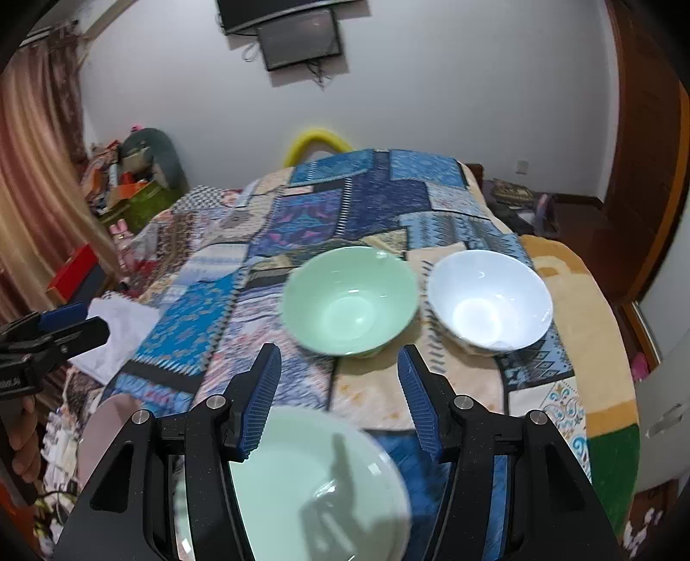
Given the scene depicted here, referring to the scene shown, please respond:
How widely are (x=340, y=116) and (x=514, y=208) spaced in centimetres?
104.6

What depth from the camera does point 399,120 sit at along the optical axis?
1221mm

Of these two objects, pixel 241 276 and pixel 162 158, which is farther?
pixel 162 158

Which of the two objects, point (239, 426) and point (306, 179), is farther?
point (306, 179)

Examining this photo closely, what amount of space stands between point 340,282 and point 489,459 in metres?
0.29

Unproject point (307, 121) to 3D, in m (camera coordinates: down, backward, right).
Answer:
(-0.912, -1.268, -0.165)

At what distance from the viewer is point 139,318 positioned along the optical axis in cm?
58.5

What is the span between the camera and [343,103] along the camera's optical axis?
1.18 metres

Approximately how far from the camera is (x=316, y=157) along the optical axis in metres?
1.41

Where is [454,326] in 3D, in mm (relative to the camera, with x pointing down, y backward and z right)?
(45, -278, 132)

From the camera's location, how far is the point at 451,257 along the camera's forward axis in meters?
0.30

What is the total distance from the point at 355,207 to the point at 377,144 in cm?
97.6

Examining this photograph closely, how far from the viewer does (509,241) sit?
324mm

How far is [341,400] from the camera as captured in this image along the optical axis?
0.23m

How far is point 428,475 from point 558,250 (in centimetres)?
33.2

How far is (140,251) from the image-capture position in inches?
32.92

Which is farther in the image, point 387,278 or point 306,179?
point 306,179

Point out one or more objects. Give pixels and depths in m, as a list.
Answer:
- mint-green round ceramic bowl [349, 298]: 0.331 m
- pale-green round glazed plate [311, 483]: 0.175 m
